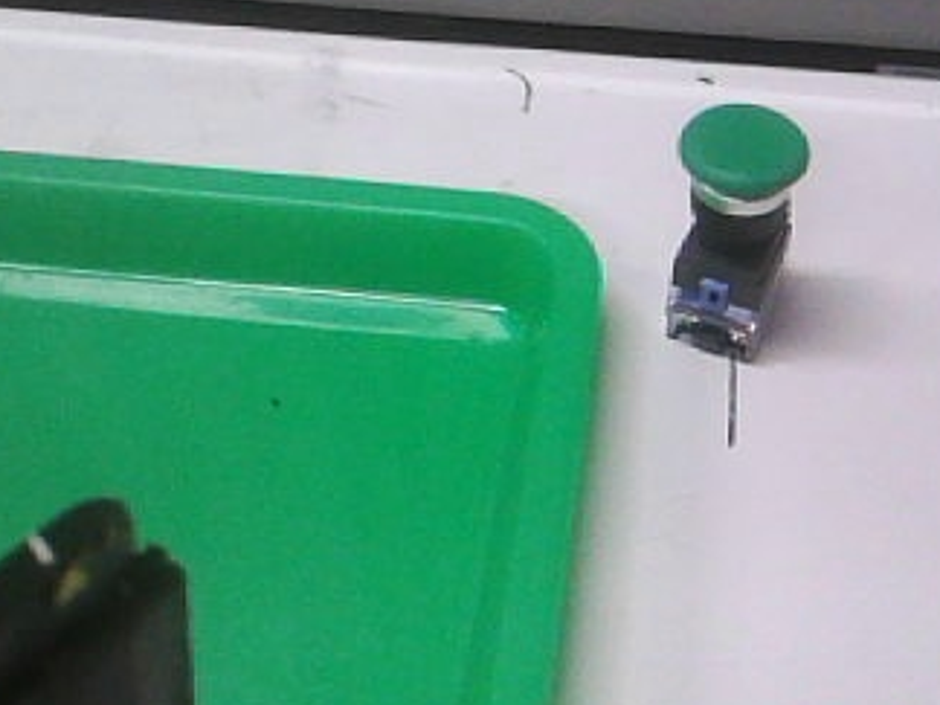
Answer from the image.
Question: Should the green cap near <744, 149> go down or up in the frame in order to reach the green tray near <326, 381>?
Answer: Down

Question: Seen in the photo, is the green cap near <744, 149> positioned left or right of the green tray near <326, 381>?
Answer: Right

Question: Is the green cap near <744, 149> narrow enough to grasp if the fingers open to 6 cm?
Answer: Yes

